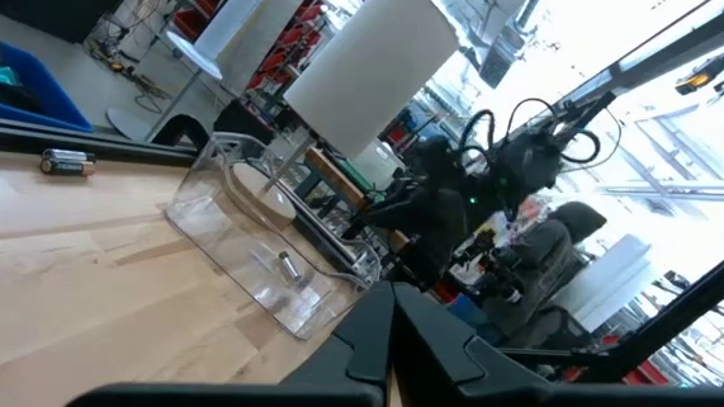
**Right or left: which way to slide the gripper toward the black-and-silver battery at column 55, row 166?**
left

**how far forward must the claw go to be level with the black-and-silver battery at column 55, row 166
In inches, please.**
10.7

